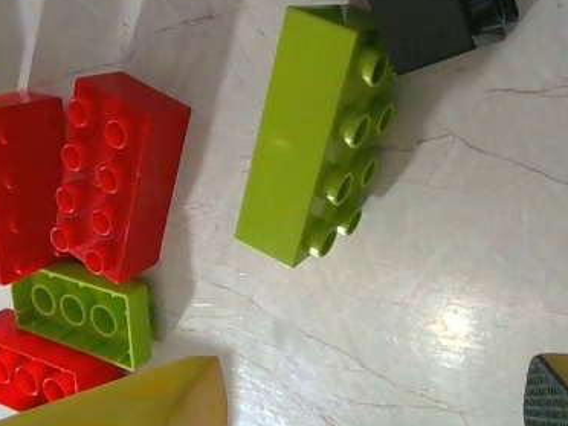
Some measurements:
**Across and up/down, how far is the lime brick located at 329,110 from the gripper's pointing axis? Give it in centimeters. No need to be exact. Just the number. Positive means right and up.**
-1, 2

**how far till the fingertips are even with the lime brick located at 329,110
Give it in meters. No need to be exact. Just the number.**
0.06

